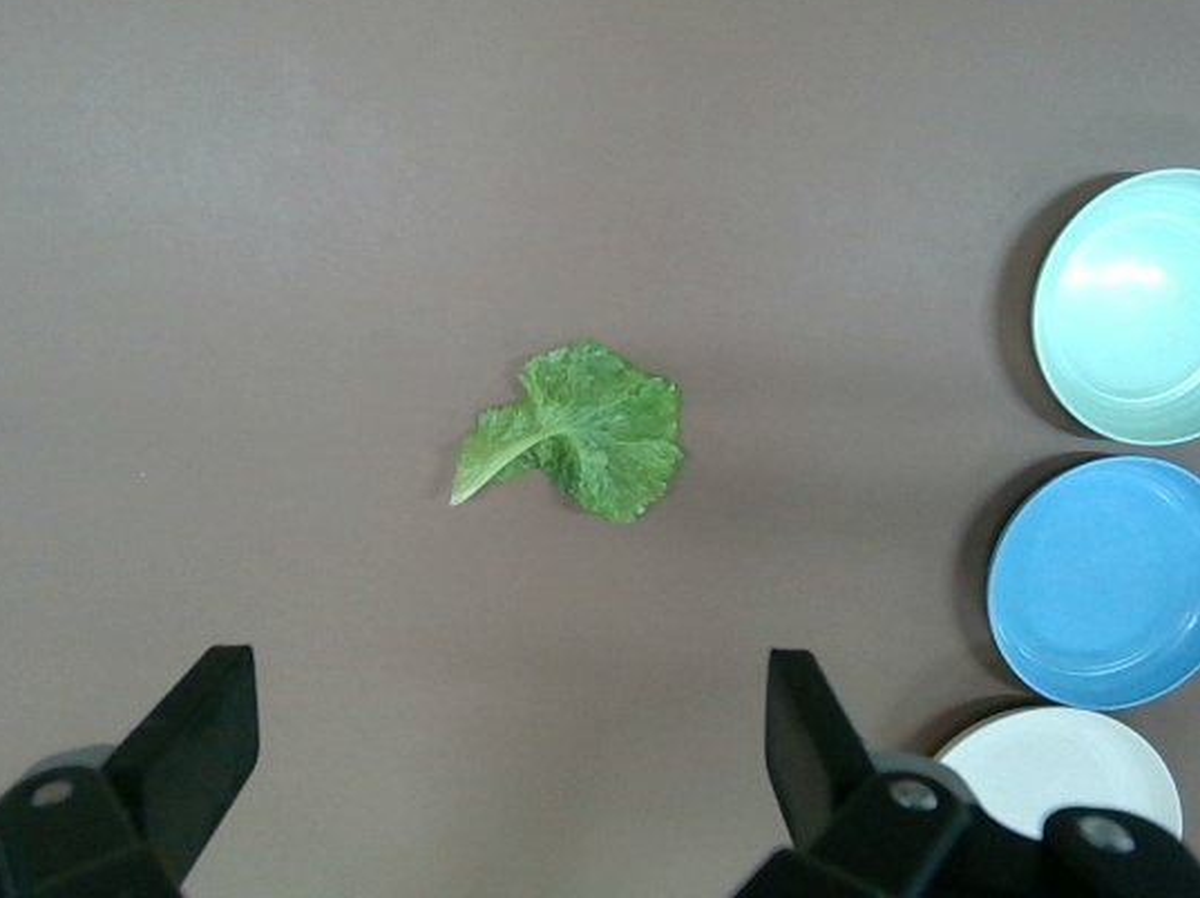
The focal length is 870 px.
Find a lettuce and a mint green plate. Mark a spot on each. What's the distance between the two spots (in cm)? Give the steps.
Lettuce: at (577, 432), depth ≈ 60.6 cm
Mint green plate: at (1158, 304), depth ≈ 63.7 cm
Difference across the image ≈ 44.1 cm
Depth difference = 63.7 − 60.6 = 3.1 cm
Straight-line distance = √(difference across the image² + depth difference²) = √(44.1² + 3.1²) = 44.2 cm
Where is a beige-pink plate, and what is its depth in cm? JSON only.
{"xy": [1062, 769], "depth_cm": 67.9}
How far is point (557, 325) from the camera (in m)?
0.61
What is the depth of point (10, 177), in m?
0.58
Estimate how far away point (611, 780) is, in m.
0.66
